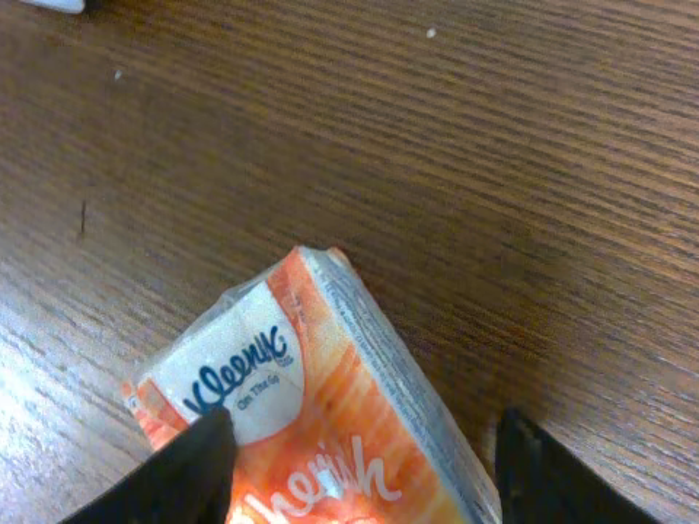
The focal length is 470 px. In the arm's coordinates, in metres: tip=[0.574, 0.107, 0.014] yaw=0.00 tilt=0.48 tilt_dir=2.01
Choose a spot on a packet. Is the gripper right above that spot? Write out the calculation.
Packet: pixel (356, 456)
Where the gripper would land: (356, 434)
Offset right in the picture ≈ 0.001 m
Offset up in the picture ≈ -0.002 m
Picture right, in the arm's axes = (cos(yaw), sin(yaw)) = (cos(0.00), sin(0.00)) = (1.000, 0.000)
Picture up, in the arm's axes = (-sin(yaw), cos(yaw)) = (0.000, 1.000)
Move = offset right × picture right + offset up × picture up = 0.001 × (1.000, 0.000) + (-0.002) × (0.000, 1.000) = (0.001, -0.002) m
New position = tip + move = (0.574, 0.107) + (0.001, -0.002) = (0.575, 0.105) m
Length of the move = √(0.001² + (-0.002)²) = 0.002 m
Lined up (within 0.02 m)? 0.002 < 0.02, so yes
